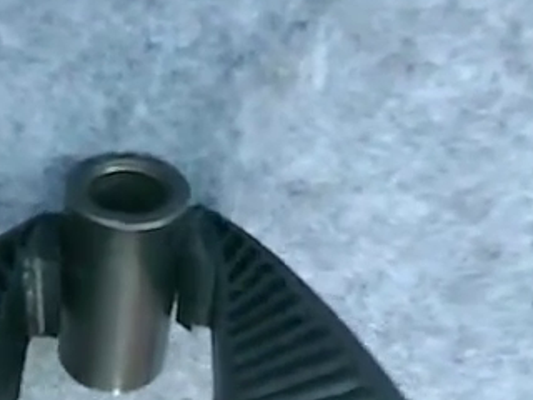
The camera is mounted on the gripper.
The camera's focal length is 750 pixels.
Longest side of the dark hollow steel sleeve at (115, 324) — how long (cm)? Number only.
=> 3.8
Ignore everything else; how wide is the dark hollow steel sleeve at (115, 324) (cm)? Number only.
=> 1.7
